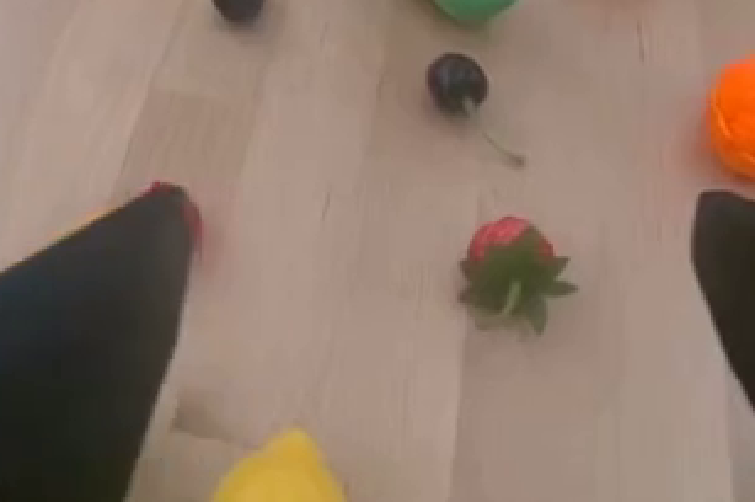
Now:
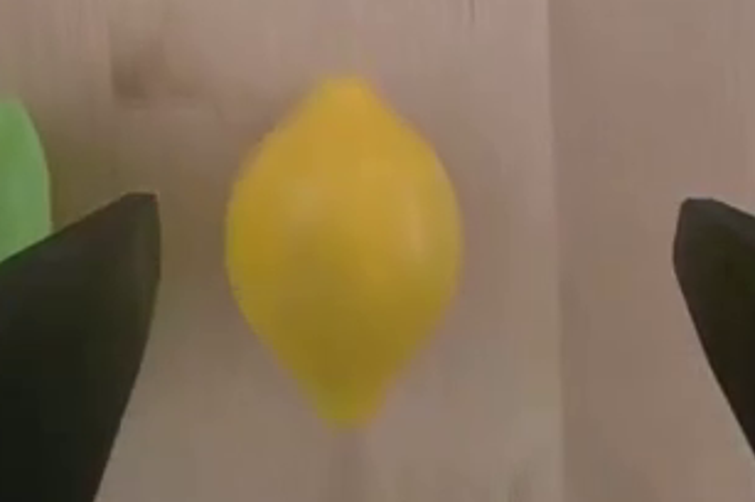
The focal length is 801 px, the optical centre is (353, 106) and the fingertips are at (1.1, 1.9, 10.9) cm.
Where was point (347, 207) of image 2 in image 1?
out of view
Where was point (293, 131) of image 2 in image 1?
[255, 458]
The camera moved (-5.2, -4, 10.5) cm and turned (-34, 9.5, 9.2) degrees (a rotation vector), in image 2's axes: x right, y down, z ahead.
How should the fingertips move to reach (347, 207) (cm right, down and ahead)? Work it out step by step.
Match in image 1: out of view, so can't triangulate
Estimated depth ≈ 13.1 cm
Right of the camera = (x - centre x) × depth / focal length = (347 - 353) × 13.1 / 801 = -0.1 cm
Down from the camera = (y - centre y) × depth / focal length = (207 - 106) × 13.1 / 801 = 1.7 cm
From the fingertips = (right, down, depth) - fingertips = (-0.1, 1.7, 13.1) - (1.1, 1.9, 10.9) = (-1.2, -0.2, 2.2) cm
If I closed now, would that point be between the fingertips? no
